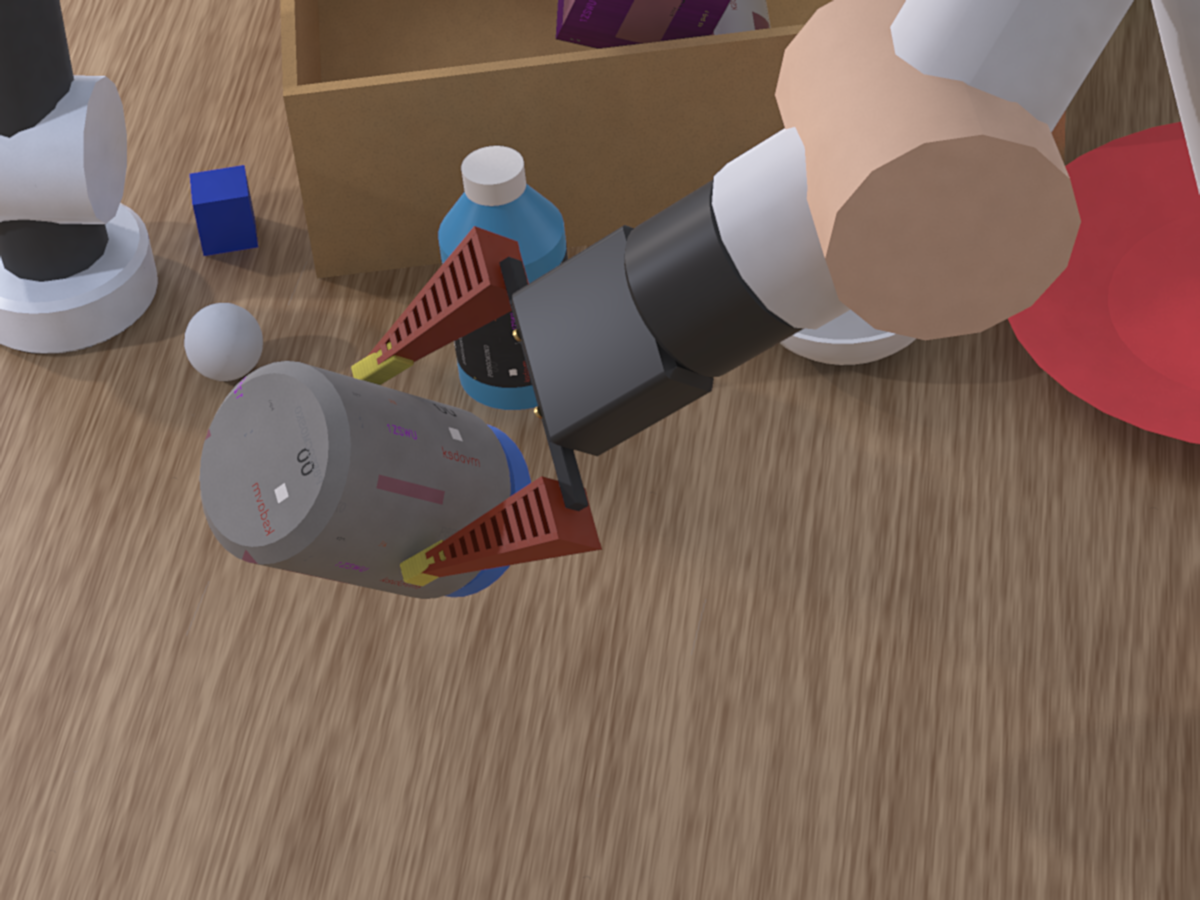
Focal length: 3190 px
<question>Find the distance between the jar seen at (350, 478) and the camera.</question>
<answer>122 cm</answer>
<question>Find the distance between pixel (560, 190) and the camera.</question>
<answer>167 cm</answer>
<question>Find the distance between the block seen at (223, 210) and the camera.</question>
<answer>170 cm</answer>
<question>Find the distance between pixel (734, 64) and the camera.</question>
<answer>163 cm</answer>
<question>Find the distance between pixel (357, 109) and the camera.</question>
<answer>162 cm</answer>
<question>Find the distance between the ball seen at (223, 341) and the camera.</question>
<answer>161 cm</answer>
<question>Please give distance of pixel (734, 64) from the jar seen at (350, 478).</question>
<answer>48 cm</answer>
<question>whats closer to the camera pixel (258, 425) or pixel (365, 15)</question>
<answer>pixel (258, 425)</answer>
